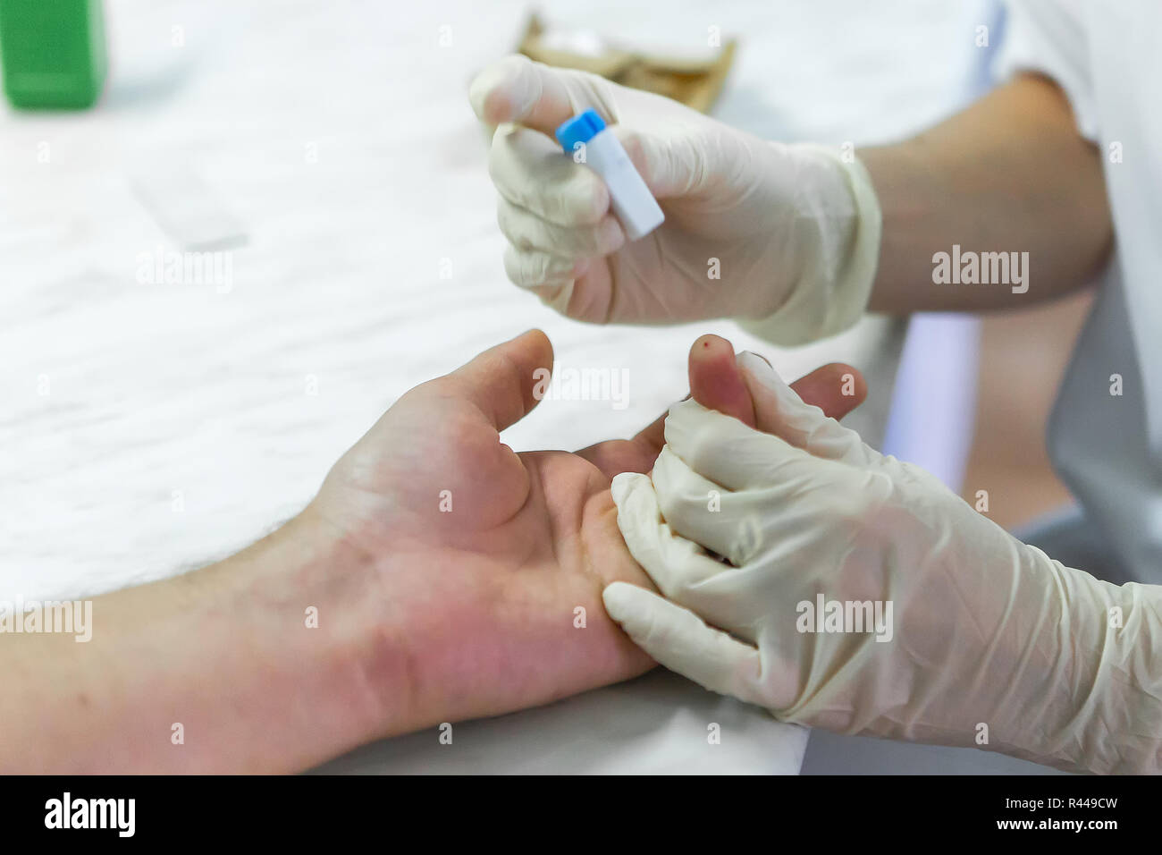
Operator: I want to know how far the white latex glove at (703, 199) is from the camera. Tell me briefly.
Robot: The estimated depth of the white latex glove at (703, 199) from the camera is 61.4 centimeters.
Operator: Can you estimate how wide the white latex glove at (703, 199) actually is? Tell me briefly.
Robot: Edge to edge, the white latex glove at (703, 199) spans 9.1 centimeters.
